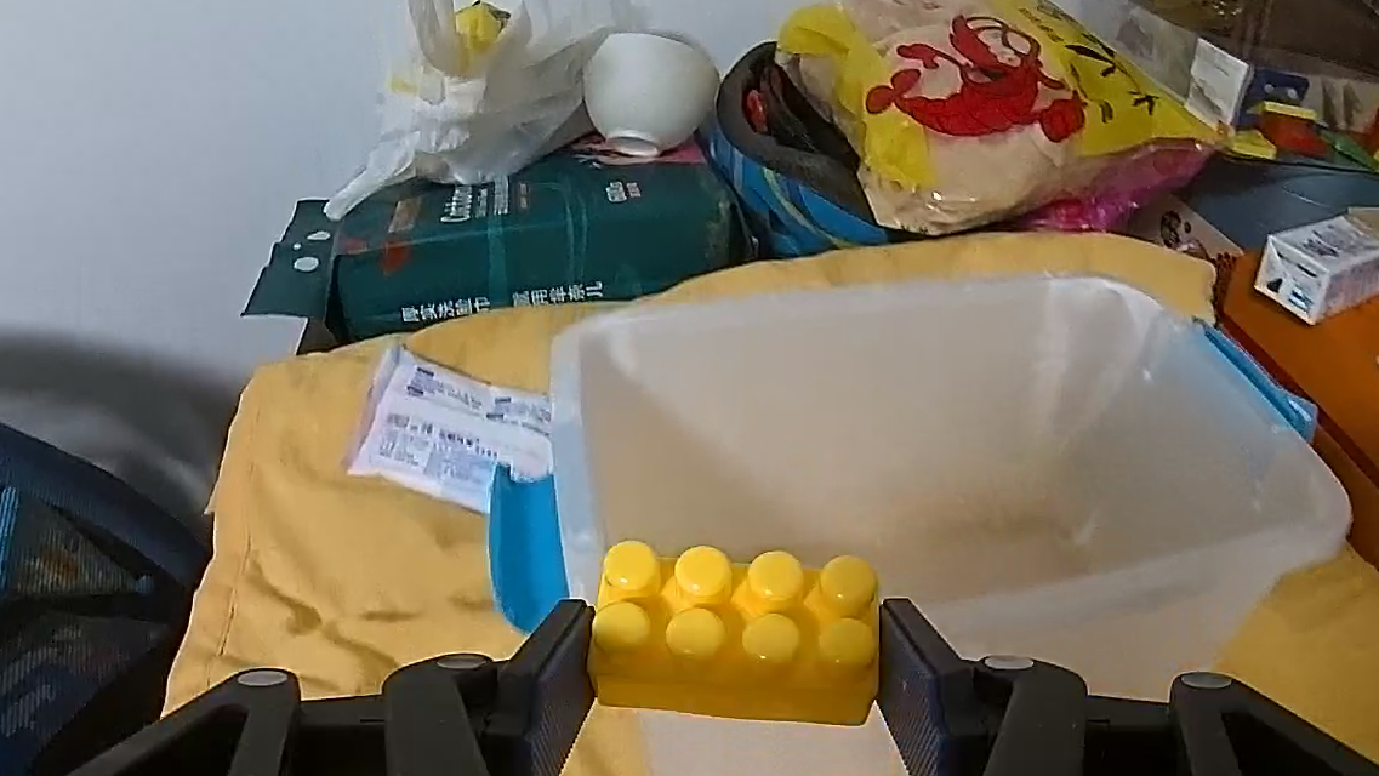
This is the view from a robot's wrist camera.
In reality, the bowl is 9 cm wide.
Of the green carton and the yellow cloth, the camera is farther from the green carton.
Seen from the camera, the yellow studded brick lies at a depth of 14 cm.
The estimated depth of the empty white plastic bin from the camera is 28 cm.
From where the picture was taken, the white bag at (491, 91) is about 54 cm away.
